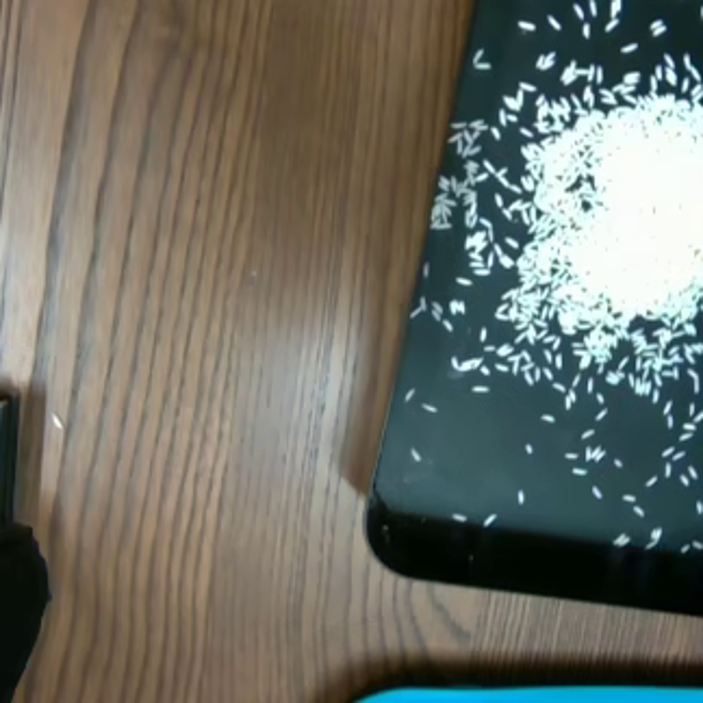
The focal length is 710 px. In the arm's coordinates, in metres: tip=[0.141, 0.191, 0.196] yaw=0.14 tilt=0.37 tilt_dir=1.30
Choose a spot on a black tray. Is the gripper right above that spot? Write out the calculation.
Black tray: pixel (504, 517)
Spot straight below the gripper: (303, 334)
Error right in the picture ~ 0.089 m
Error up in the picture ~ -0.083 m
Picture right, in the arm's axes = (cos(yaw), sin(yaw)) = (cos(0.14), sin(0.14)) = (0.990, 0.140)
Picture up, in the arm's axes = (-sin(yaw), cos(yaw)) = (-0.140, 0.990)
Move = error right * picture right + error up * picture up = 0.089 * (0.990, 0.140) + (-0.083) * (-0.140, 0.990) = (0.100, -0.070) m
New position = tip + move = (0.141, 0.191) + (0.100, -0.070) = (0.241, 0.121) m
Distance to move = sqrt(0.100**2 + (-0.070)**2) = 0.122 m
Lined up (within 0.02 m)? 0.122 >= 0.02, so no
